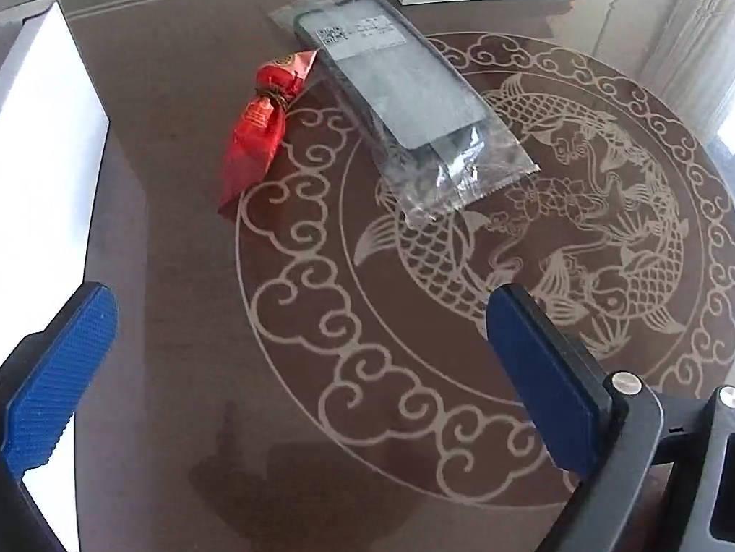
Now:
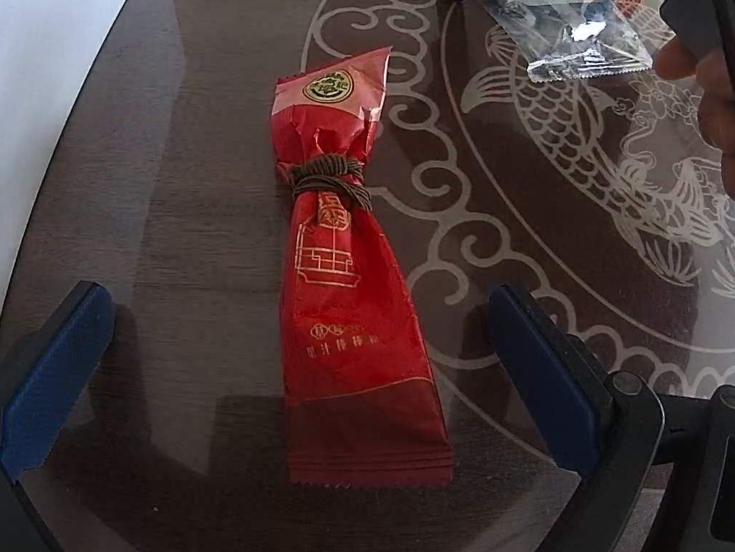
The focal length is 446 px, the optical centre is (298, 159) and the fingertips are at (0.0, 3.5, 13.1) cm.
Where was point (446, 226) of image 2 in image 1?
[345, 356]
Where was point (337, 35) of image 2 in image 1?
[259, 211]
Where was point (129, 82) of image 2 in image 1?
[112, 269]
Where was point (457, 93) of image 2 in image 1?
[351, 249]
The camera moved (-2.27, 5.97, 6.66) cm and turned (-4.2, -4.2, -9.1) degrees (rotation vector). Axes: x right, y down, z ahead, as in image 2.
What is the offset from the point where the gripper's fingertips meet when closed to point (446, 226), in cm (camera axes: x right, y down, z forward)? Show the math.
Same point in image 1: (345, 356)
Lens distortion: too large to triangulate
Estimated depth ≈ 12.9 cm
Right of the camera ≈ 4.5 cm
Down from the camera ≈ 2.0 cm
Offset = (right, down, depth) - fingertips = (4.5, 2.0, 12.9) - (0.0, 3.5, 13.1) = (4.5, -1.5, -0.2) cm
Is that point where the fingertips would close? maybe
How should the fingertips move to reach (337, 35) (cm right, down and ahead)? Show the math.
Same point in image 1: (259, 211)
Lens distortion: small
Corrected for the turn = (259, 211) rotated by (4.2, 4.2, 9.1) degrees = (287, 174)
Shift in y = 174 - 35 = 139 px
Pixels from centre = 174 - 159 = 15 px
Depth = (focal length * move down - pixels from centre * move ahead) / shift = (446 * 5.97 - 15 * 6.66) / 139 = (2662.62 - 99.9) / 139 = 2562.72 / 139 = 18.4 cm
Right of the camera ≈ 1.7 cm
Down from the camera ≈ -5.3 cm
Offset = (right, down, depth) - fingertips = (1.7, -5.3, 18.4) - (0.0, 3.5, 13.1) = (1.7, -8.8, 5.3) cm
Is that point where the fingertips would close? no
